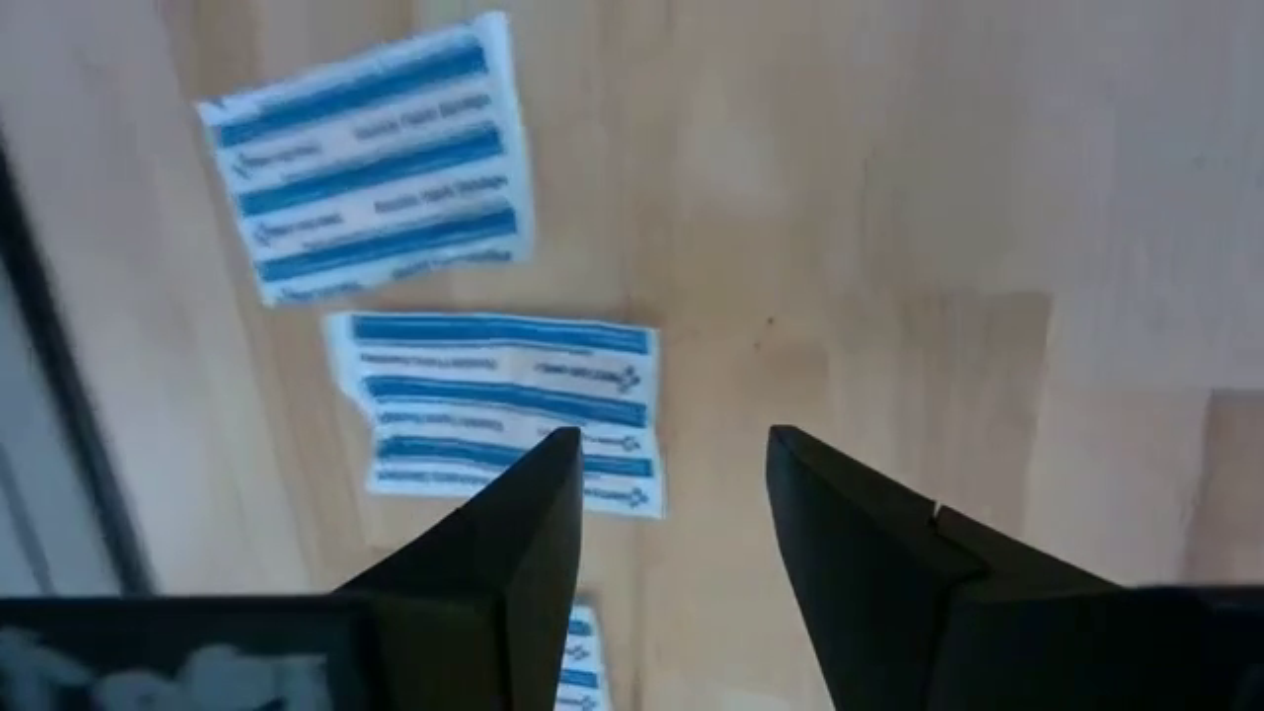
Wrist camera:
which of the white blue-striped packet at 585,682 and the blue-striped strip at 455,62 does the camera see from farther away -> the white blue-striped packet
The blue-striped bandage packet at 370,151 width? -> 5.2 cm
How far back from the lens is the blue-striped bandage packet at 370,151? -> 15.6 cm
